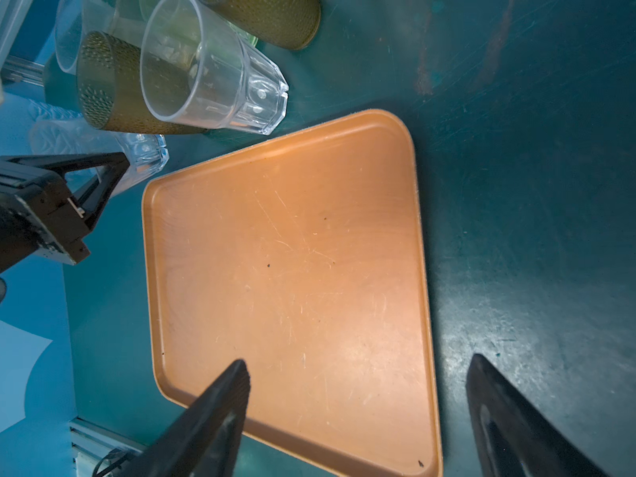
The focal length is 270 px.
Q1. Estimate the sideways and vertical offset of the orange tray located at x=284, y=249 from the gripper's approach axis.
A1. You'd move 2.4 in left and 2.1 in down.

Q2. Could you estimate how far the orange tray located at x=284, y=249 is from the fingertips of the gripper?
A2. 6.9 in, roughly.

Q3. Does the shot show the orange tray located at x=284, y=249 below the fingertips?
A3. No.

